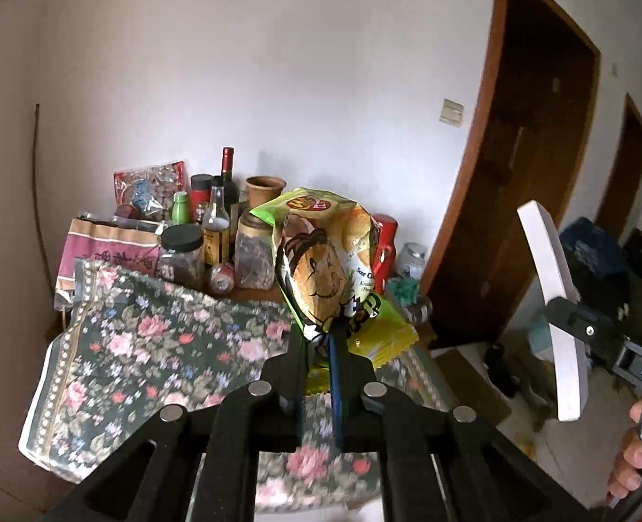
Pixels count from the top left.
- How much farther from the camera is the spot at pixel (280,491) than the spot at pixel (370,233)? Answer in centimetres.
- About 15.7 cm.
- What distance separates the spot at pixel (352,137) from the camera? Answer in centimetres.
- Maybe 81.6 cm.
- Can you tell me which is farther away, the spot at pixel (266,481) or the spot at pixel (121,222)?
- The spot at pixel (121,222) is further.
- The spot at pixel (478,67) — depth? Answer in centimetres.
- Around 71.6 cm.
- what's the real distance the spot at pixel (266,481) to the spot at pixel (260,328)
Answer in centimetres.
- 30.3 cm or so.
- I'd like the distance from the camera to the spot at pixel (260,328). Answer in centimetres.
- It's about 54.9 cm away.
